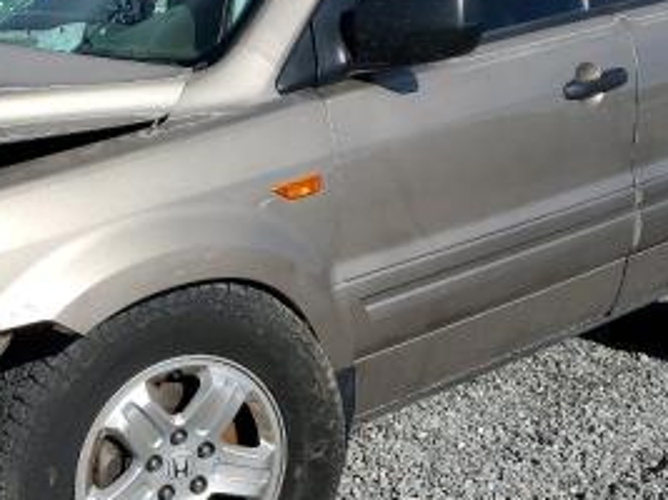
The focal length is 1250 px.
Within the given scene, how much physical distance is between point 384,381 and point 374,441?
81 cm

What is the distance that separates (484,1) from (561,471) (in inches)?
55.4

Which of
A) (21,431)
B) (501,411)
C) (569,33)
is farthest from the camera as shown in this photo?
(501,411)

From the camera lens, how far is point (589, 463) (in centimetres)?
387

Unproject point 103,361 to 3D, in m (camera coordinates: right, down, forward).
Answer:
(-0.46, 0.22, 2.49)

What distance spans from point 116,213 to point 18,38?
97cm

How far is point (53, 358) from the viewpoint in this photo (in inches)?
96.7

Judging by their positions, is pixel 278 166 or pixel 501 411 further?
pixel 501 411

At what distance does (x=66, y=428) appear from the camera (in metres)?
2.47

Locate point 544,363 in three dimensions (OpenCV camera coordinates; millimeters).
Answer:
(749, 411, 4675)

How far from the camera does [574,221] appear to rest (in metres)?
3.51

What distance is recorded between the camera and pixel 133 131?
2.69 meters

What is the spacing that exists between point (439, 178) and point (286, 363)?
64 centimetres

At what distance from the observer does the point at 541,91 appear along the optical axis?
132 inches

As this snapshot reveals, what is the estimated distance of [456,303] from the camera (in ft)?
10.7

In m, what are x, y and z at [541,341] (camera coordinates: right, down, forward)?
(0.57, 0.25, 3.61)

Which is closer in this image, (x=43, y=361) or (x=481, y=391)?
(x=43, y=361)

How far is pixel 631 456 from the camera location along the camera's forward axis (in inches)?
155

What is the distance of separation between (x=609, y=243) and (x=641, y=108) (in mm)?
386

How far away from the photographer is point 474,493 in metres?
3.62

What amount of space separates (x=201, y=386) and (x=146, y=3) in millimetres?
1032

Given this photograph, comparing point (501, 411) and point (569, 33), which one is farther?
point (501, 411)

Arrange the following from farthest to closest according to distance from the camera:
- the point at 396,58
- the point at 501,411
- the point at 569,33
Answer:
the point at 501,411 > the point at 569,33 > the point at 396,58
